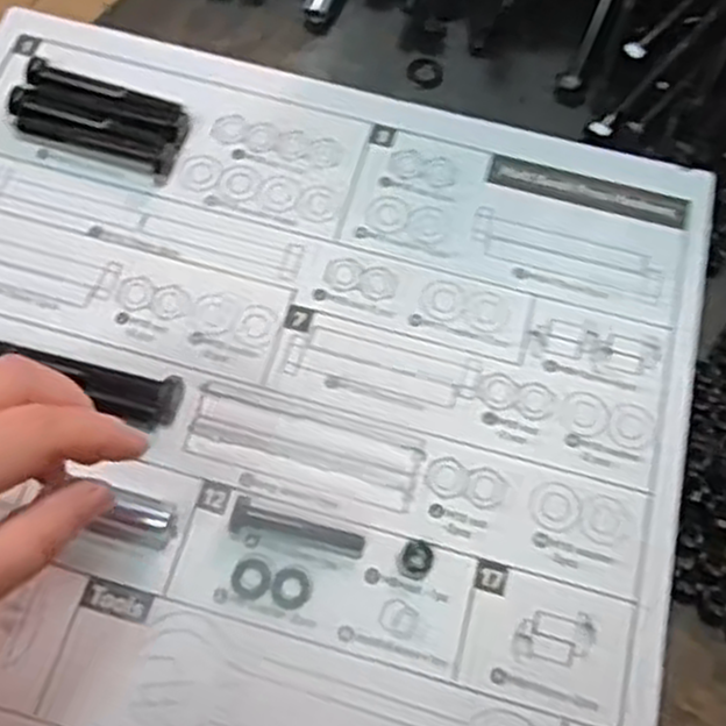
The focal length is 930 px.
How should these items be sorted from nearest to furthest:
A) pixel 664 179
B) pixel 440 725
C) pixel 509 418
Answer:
pixel 440 725 → pixel 509 418 → pixel 664 179

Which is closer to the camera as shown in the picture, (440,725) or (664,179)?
(440,725)

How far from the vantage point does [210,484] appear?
403 mm

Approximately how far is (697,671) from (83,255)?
32.2 centimetres

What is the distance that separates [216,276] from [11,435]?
167 millimetres

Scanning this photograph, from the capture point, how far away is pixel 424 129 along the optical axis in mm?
467

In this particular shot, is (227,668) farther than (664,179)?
No

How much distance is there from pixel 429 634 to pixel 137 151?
0.262 metres

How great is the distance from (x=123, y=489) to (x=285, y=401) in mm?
77

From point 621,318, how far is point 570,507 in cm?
9.4

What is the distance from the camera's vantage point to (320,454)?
1.342ft

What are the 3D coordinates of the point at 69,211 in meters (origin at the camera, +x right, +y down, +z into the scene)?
(-0.142, -0.074, 0.445)

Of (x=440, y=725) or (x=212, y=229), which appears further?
(x=212, y=229)

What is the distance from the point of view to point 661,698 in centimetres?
37.9

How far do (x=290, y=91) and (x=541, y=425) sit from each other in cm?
21.0

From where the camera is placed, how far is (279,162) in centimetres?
46.1

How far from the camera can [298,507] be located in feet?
1.310

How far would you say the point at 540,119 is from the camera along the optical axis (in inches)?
19.70

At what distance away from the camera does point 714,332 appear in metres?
0.440

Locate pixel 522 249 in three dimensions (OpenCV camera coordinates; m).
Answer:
(0.077, -0.055, 0.447)

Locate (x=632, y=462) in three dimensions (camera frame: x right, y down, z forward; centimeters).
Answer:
(11.6, 4.2, 41.0)

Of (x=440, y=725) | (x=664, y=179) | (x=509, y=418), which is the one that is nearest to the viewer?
(x=440, y=725)

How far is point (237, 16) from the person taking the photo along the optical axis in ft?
1.663
